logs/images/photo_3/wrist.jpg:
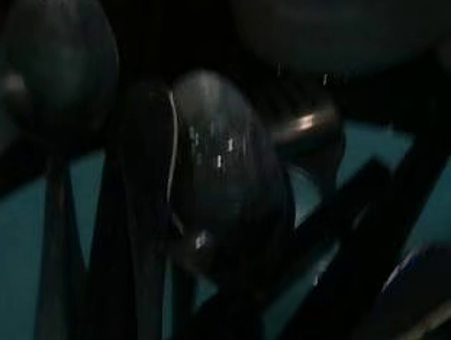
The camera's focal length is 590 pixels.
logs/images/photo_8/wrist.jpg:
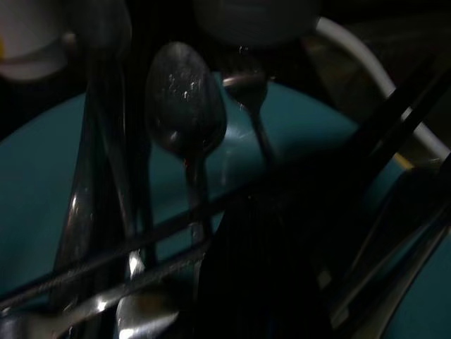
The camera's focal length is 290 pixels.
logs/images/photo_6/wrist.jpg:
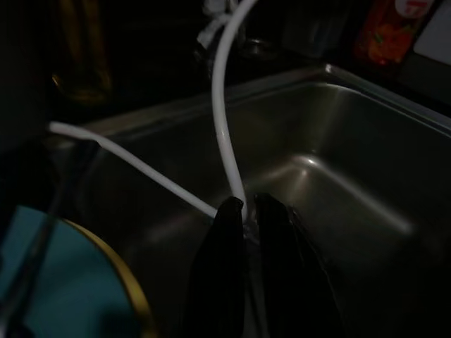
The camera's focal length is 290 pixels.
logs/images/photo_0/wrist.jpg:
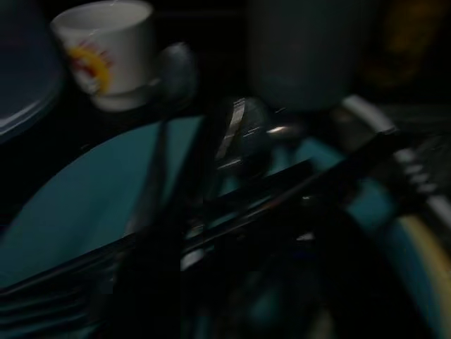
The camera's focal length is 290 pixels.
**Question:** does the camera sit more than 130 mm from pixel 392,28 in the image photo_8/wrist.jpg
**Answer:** Yep.

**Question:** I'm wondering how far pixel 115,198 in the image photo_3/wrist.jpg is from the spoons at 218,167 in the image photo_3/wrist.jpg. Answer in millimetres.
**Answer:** 25 mm.

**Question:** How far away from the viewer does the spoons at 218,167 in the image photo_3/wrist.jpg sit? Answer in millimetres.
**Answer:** 148 mm.

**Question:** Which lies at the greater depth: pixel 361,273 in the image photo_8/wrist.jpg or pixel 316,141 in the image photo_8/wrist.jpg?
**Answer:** Pixel 316,141 in the image photo_8/wrist.jpg.

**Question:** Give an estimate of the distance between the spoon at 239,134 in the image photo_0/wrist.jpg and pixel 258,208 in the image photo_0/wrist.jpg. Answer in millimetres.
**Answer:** 81 mm.

